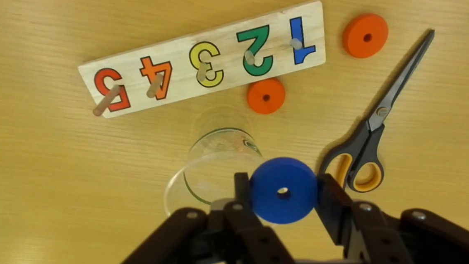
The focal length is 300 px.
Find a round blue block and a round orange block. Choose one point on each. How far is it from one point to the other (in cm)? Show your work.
Round blue block: at (283, 182), depth ≈ 16.2 cm
Round orange block: at (366, 33), depth ≈ 26.0 cm
Difference across the image ≈ 14.7 cm
Depth difference = 26.0 - 16.2 = 9.8 cm
Total distance = sqrt(difference across the image^2 + depth difference^2) = sqrt(14.7^2 + 9.8^2) = 17.7 cm
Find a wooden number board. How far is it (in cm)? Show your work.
Location: (263, 34)
Opposite edges: (91, 94), (323, 30)
Size in the image = sqrt((323 - 91)^2 + (94 - 30)^2) = 241 px
Real size ≈ 21.4 cm
Depth = focal length * real size / size in the image = 300 * 21.4 / 241 = 26.6 cm
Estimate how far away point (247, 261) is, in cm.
9.3
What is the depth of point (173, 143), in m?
0.329
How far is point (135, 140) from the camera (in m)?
0.326
